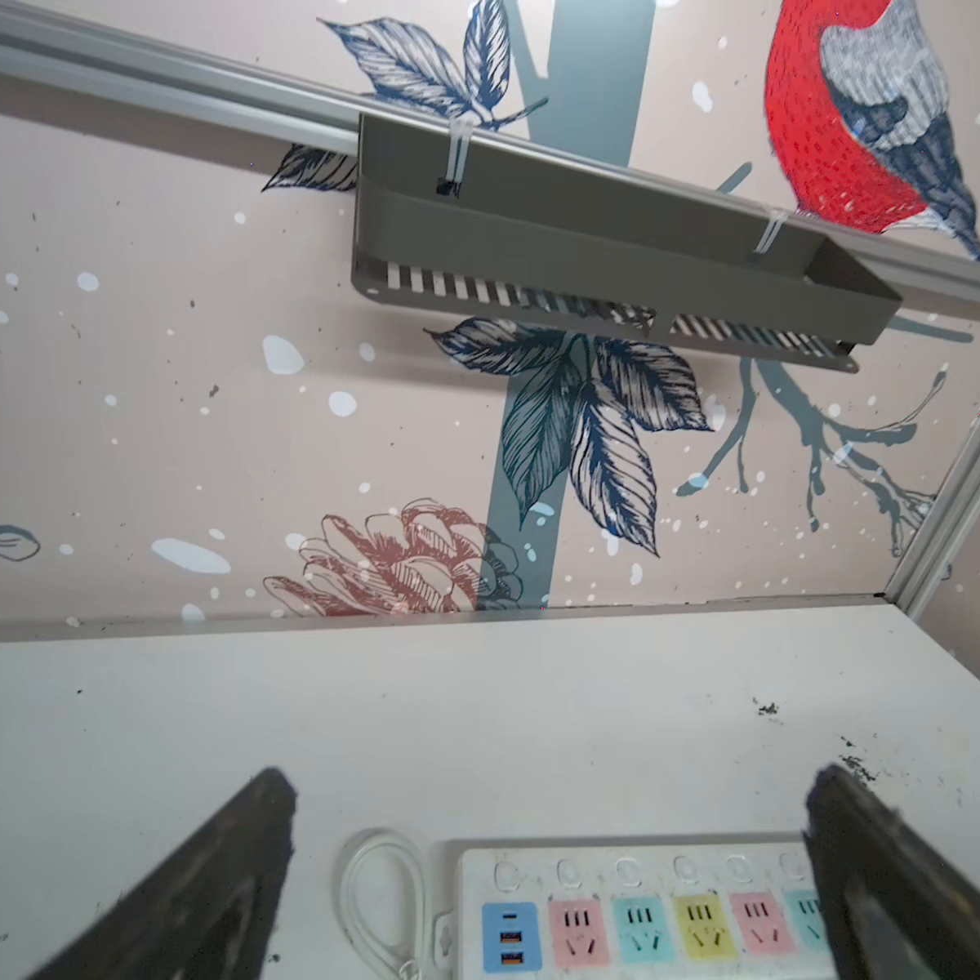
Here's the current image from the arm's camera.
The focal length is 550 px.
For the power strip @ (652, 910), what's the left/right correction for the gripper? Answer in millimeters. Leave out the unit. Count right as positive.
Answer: 70
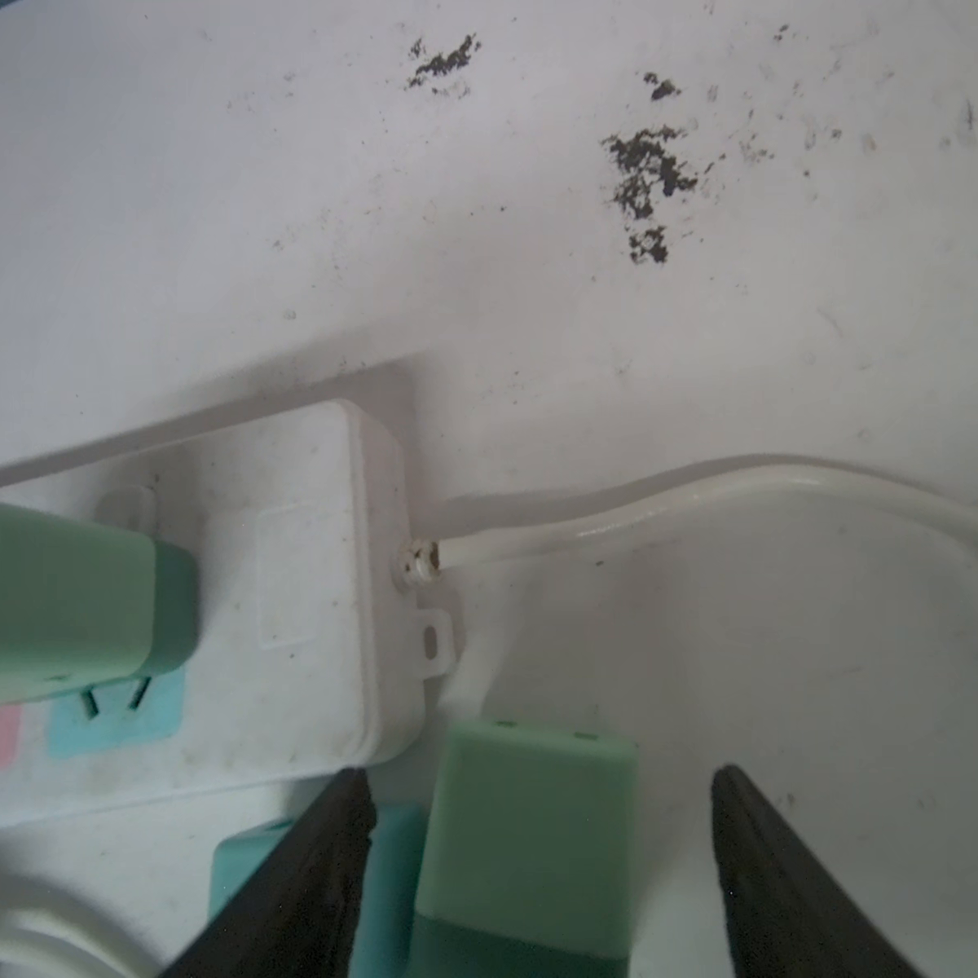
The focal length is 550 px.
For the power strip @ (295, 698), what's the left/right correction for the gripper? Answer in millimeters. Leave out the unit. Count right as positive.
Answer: -50
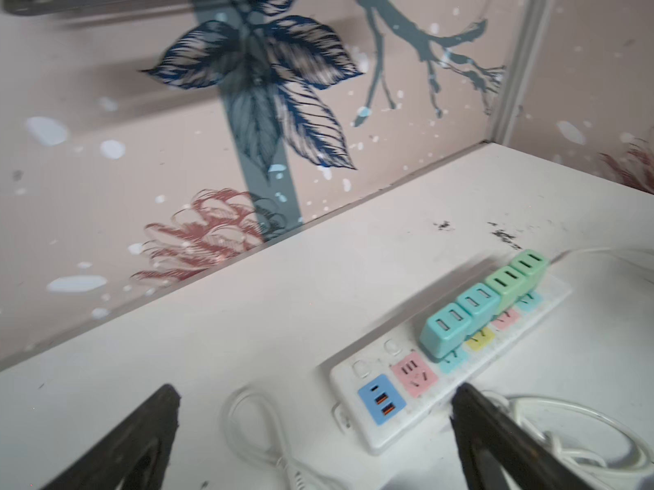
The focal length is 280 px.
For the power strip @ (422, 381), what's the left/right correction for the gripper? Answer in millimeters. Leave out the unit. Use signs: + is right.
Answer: 110
